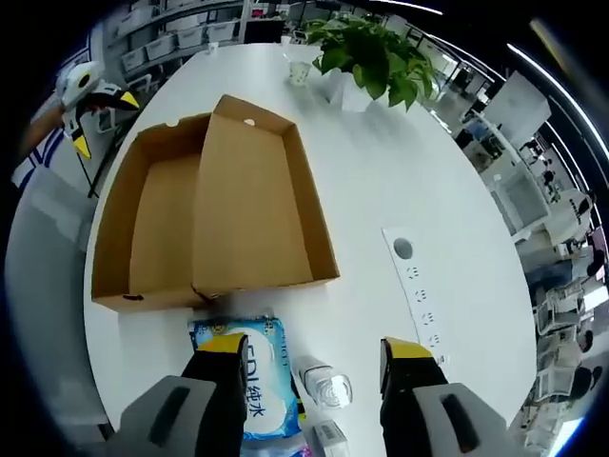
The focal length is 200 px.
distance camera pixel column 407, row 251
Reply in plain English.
Approximately 13.0 inches.
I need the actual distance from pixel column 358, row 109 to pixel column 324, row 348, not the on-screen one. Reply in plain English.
About 23.6 inches apart.
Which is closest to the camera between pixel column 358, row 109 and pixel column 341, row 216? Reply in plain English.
I'd say pixel column 341, row 216.
